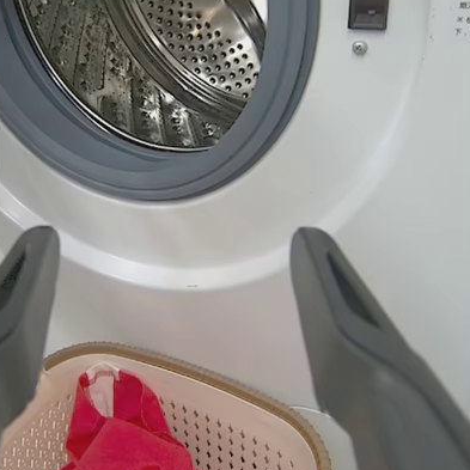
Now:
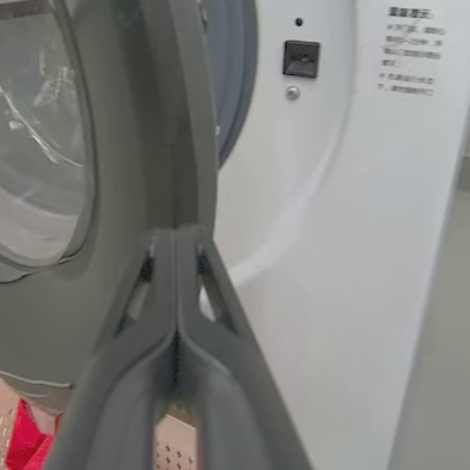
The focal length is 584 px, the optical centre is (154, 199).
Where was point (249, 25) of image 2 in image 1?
out of view
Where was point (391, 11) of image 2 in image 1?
out of view
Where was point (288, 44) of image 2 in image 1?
out of view
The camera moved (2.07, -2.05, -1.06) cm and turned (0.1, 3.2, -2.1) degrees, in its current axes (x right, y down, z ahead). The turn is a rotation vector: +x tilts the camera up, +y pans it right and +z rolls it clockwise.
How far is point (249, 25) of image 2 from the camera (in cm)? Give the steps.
Match in image 1: out of view, so can't triangulate
Depth ≈ 37.9 cm
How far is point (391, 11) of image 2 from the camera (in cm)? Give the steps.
Match in image 1: out of view, so can't triangulate
Depth ≈ 31.5 cm
